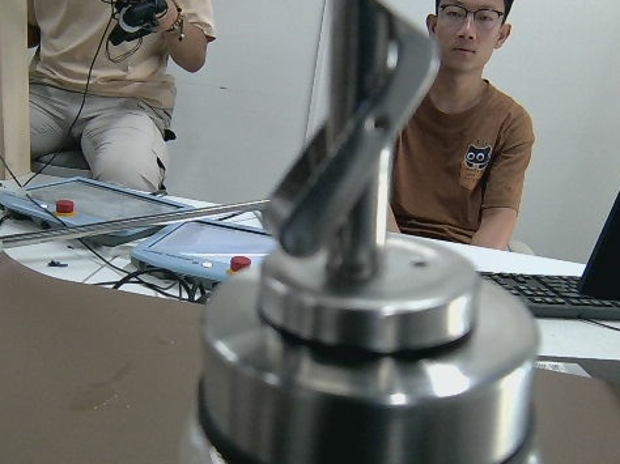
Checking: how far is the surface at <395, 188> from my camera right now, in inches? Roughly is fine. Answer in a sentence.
Relative to the camera, the surface at <395, 188> sits at a depth of 64 in.
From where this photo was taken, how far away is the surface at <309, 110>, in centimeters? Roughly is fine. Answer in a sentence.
From the viewpoint of this photo, the surface at <309, 110> is 243 cm away.
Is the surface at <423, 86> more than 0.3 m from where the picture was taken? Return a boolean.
false
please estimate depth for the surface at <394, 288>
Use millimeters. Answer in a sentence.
In camera coordinates, the surface at <394, 288> has a depth of 214 mm.
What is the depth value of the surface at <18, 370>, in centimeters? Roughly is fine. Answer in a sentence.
Along the camera's viewing axis, the surface at <18, 370> is 43 cm out.
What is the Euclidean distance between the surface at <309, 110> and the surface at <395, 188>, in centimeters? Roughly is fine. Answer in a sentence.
The surface at <309, 110> and the surface at <395, 188> sit about 91 cm from each other.
